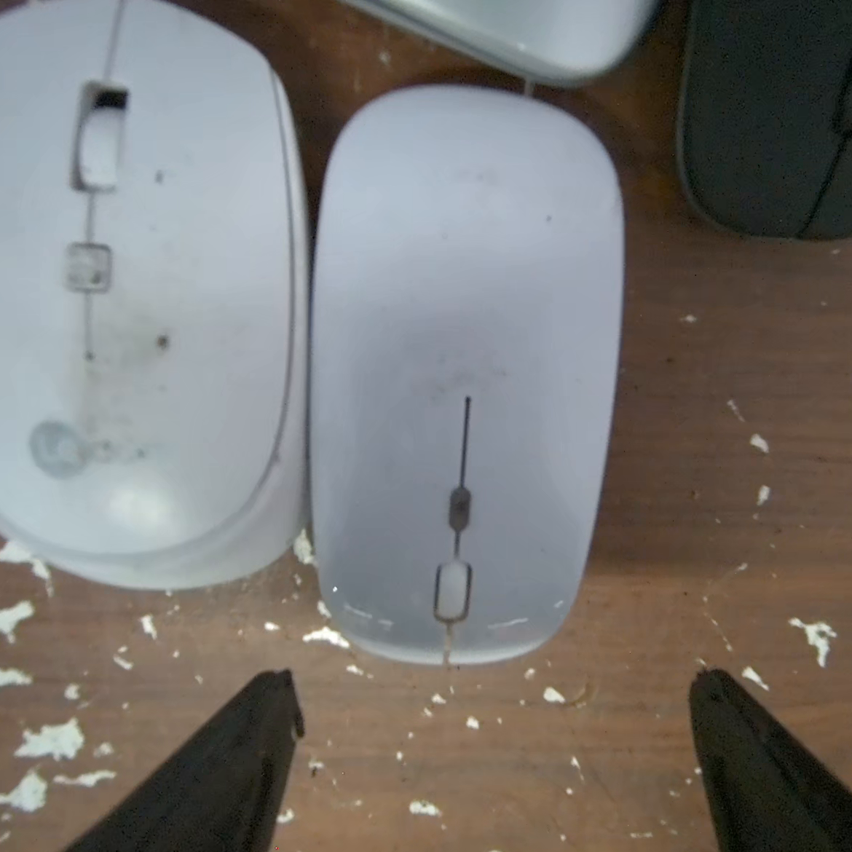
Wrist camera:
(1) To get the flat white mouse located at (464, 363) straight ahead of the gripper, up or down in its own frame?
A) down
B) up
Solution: B
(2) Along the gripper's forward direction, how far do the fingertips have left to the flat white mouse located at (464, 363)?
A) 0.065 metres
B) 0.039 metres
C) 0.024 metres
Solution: C
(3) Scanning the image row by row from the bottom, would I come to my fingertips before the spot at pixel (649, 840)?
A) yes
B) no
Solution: B
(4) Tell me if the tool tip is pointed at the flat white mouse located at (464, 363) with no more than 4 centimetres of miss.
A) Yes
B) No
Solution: B
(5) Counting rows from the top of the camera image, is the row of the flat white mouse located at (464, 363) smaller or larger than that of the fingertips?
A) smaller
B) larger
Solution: A
